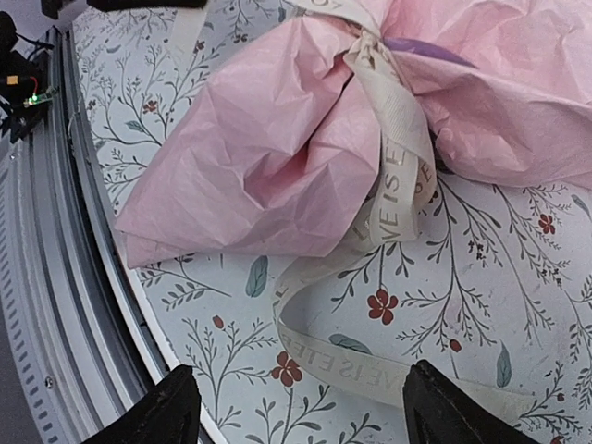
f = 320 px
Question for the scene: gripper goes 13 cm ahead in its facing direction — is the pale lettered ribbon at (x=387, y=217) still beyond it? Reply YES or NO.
NO

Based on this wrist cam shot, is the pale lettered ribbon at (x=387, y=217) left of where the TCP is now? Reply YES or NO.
NO

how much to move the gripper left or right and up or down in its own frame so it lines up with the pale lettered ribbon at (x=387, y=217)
right: 3.7 cm; up: 3.3 cm

